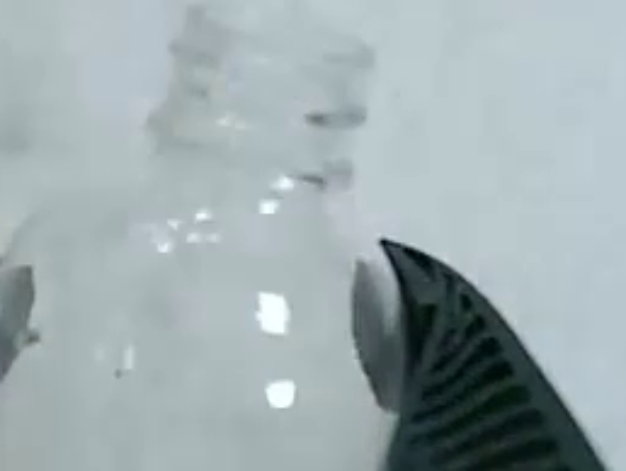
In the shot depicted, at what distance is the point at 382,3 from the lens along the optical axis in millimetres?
227

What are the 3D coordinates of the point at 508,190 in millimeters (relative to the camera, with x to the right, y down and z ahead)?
(41, -10, 237)

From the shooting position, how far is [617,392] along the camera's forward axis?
0.808ft

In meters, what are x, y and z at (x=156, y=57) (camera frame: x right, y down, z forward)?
(-0.030, -0.034, 0.207)

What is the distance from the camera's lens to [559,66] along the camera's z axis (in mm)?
243

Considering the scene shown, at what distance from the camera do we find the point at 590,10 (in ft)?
0.811

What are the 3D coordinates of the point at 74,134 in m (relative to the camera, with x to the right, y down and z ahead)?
(-0.044, -0.018, 0.200)

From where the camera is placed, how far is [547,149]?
0.241 metres

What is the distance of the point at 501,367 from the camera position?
111 millimetres

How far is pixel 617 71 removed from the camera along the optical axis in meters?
0.249

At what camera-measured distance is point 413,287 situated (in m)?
0.126

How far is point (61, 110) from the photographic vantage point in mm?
199

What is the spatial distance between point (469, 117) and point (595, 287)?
0.046 meters
